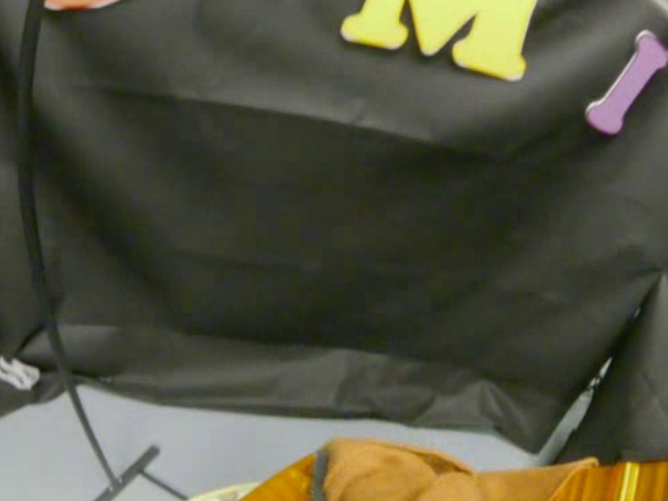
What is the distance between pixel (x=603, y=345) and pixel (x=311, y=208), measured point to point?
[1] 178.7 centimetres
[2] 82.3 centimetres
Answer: 2
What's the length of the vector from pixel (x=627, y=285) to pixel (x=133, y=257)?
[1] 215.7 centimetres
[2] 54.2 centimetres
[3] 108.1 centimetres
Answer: 3
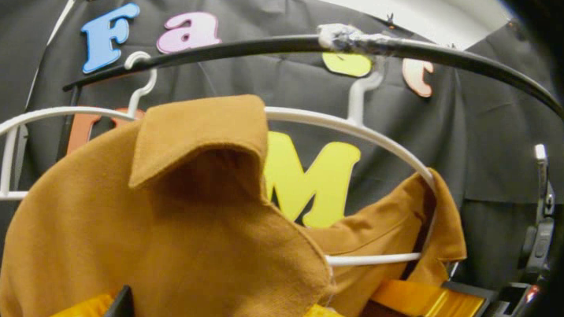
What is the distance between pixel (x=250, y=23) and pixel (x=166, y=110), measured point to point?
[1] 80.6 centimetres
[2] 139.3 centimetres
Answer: 1
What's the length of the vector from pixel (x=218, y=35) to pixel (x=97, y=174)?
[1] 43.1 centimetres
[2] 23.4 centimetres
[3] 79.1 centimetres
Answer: 3
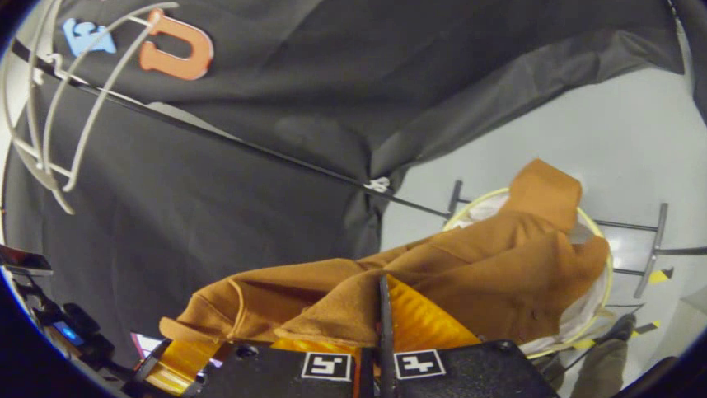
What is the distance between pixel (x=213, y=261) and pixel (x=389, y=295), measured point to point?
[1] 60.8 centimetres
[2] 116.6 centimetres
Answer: 2
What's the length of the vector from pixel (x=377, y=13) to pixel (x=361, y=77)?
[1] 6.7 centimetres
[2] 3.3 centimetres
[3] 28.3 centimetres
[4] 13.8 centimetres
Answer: 3
